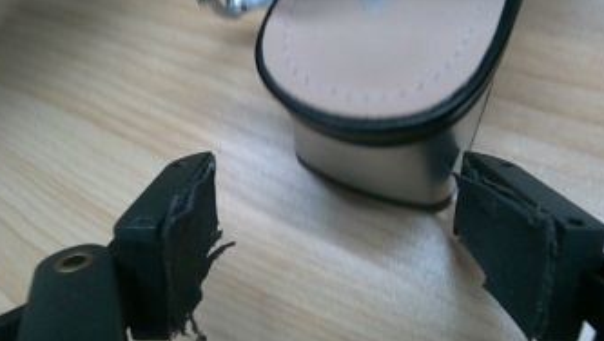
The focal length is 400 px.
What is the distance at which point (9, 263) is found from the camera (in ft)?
0.464

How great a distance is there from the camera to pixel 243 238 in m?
0.126

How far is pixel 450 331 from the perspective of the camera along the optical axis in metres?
0.104

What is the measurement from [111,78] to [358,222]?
12.1 cm

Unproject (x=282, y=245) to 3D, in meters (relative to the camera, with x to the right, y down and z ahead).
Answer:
(-0.006, 0.023, 0.122)

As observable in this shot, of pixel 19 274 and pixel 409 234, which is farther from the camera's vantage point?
pixel 19 274

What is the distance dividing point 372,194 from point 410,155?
3.0cm

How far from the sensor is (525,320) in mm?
74

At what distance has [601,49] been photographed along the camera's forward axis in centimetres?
12.4

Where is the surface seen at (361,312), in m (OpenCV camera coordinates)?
(0.017, 0.039, 0.110)

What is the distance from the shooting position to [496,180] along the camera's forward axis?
81 millimetres

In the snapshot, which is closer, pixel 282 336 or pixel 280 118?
pixel 282 336

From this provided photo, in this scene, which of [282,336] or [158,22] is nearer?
[282,336]

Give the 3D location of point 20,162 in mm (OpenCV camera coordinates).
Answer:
(-114, -3, 159)

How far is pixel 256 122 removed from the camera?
0.142m

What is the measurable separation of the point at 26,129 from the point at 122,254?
136 millimetres

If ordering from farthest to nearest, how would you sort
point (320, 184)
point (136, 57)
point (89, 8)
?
point (89, 8) → point (136, 57) → point (320, 184)

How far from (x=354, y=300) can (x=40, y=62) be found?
0.175 meters

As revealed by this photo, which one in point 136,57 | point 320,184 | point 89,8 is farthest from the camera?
point 89,8

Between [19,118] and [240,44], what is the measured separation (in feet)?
0.336

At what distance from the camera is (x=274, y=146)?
136 mm

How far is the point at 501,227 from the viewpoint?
0.077m

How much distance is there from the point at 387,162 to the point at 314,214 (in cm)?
3.5
